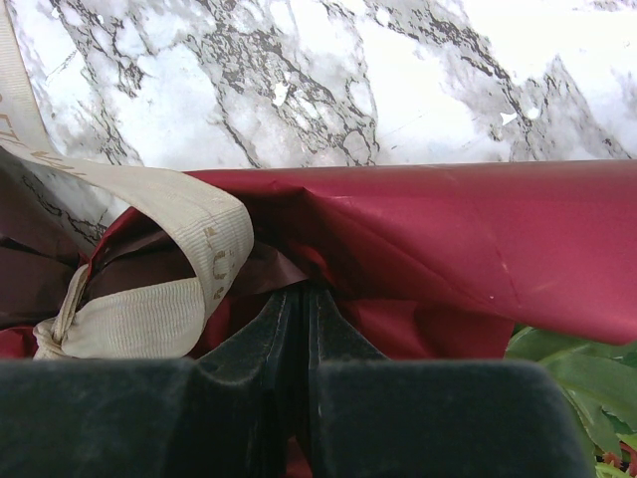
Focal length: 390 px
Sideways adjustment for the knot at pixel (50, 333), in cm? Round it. Left: 8cm.
